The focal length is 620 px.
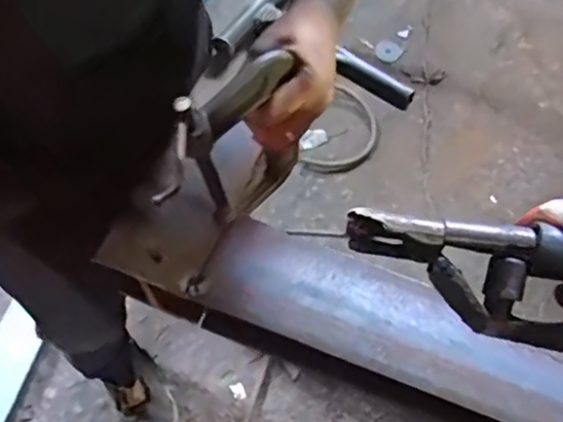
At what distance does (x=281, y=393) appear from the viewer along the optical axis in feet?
4.338

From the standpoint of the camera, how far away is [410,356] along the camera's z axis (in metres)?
0.576

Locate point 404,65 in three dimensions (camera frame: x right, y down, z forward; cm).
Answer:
(35.9, -42.3, 181.7)

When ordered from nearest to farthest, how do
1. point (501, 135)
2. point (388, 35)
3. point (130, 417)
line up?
point (130, 417) → point (501, 135) → point (388, 35)

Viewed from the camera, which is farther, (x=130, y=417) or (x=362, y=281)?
(x=130, y=417)

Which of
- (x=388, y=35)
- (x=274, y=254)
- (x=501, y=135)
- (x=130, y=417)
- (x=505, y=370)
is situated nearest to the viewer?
(x=505, y=370)

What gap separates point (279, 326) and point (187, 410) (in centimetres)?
79.7

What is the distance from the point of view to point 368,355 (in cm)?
57.7

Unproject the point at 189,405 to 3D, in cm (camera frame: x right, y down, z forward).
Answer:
(-19.2, 40.9, 130.1)

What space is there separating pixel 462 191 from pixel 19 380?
109.0 centimetres

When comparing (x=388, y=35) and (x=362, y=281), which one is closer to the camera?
(x=362, y=281)

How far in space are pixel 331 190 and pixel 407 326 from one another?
1.003 meters

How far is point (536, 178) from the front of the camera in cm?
160.7

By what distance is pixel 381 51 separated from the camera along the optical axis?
180.2 centimetres

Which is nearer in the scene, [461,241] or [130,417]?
[461,241]

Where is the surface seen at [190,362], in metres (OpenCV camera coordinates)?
(-0.194, 0.323, 1.331)

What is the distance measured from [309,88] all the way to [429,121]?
1243 mm

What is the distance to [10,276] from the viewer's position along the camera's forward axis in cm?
73.9

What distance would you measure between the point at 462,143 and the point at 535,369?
45.03 inches

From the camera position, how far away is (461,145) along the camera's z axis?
1.633 meters

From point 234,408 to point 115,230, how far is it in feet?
2.664

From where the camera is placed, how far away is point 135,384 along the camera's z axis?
4.114 ft

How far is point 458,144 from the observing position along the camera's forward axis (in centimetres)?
162.8
